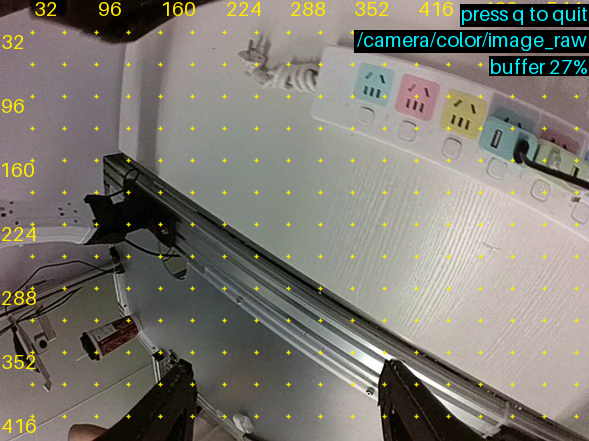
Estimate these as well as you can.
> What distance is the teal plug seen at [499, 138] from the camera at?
Close to 17.3cm.
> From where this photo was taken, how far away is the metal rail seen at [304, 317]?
The depth is 41.6cm.
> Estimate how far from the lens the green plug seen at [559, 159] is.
Around 14.7cm.
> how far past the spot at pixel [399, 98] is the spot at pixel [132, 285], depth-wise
53.0cm more distance.
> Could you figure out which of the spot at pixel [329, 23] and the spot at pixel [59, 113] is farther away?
The spot at pixel [59, 113] is further.
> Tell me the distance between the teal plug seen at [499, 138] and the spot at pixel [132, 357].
Roughly 187.8cm.
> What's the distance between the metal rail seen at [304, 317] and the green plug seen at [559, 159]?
35.2cm or so.
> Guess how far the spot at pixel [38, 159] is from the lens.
The depth is 50.5cm.
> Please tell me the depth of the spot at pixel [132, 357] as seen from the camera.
Looks like 152.0cm.
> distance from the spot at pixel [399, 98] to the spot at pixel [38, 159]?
The distance is about 66.5cm.
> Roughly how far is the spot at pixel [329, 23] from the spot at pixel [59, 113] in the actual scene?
It's about 55.2cm.
